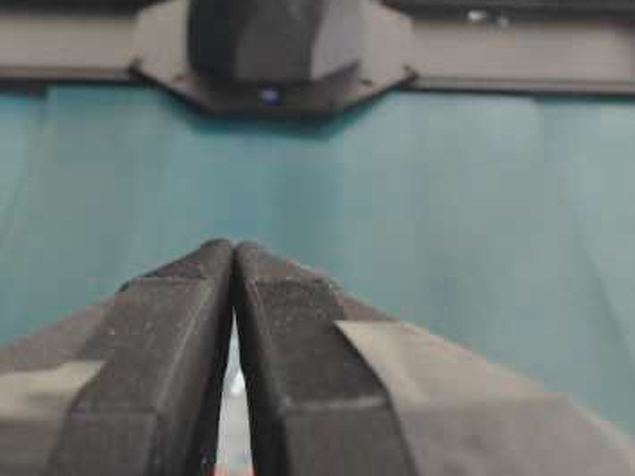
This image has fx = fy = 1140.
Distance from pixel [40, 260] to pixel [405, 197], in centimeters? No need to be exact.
22 centimeters
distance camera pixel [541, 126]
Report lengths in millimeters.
771 millimeters
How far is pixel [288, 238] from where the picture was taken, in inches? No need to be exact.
25 inches
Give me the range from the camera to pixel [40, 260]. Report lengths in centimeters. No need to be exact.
60 centimeters
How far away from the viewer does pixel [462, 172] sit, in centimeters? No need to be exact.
70 centimeters
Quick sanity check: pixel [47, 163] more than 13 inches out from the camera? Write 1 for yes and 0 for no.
1
